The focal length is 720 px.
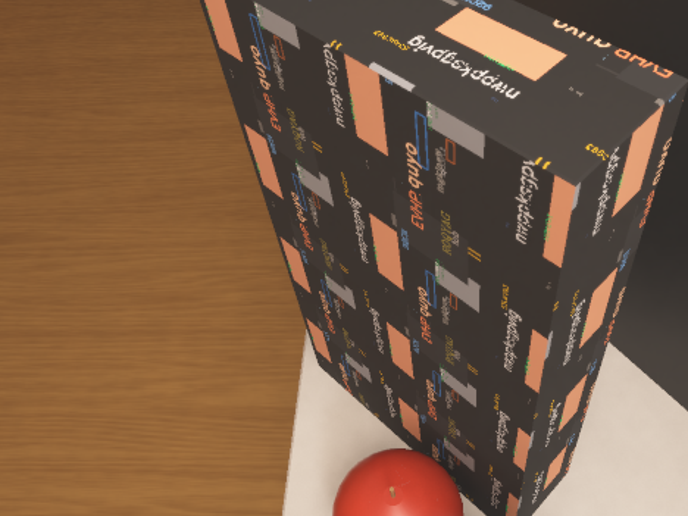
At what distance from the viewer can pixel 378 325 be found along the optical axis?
374mm

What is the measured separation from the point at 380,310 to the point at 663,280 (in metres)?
0.18

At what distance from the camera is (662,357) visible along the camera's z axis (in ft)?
1.51

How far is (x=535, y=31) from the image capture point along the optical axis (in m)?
0.23

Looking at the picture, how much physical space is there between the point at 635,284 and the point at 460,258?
0.23 metres

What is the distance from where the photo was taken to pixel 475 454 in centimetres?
38.7

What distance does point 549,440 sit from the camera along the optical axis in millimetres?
350

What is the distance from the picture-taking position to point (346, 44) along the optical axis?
235mm

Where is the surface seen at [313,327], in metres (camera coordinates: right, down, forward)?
(-0.019, 0.045, 0.471)

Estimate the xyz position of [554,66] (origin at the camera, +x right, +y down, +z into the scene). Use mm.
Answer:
(65, -59, 216)

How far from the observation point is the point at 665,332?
0.44 m

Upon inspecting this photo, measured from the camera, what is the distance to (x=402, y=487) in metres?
0.39

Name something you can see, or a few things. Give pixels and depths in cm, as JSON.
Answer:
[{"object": "box", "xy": [440, 188], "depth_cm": 24.1}]
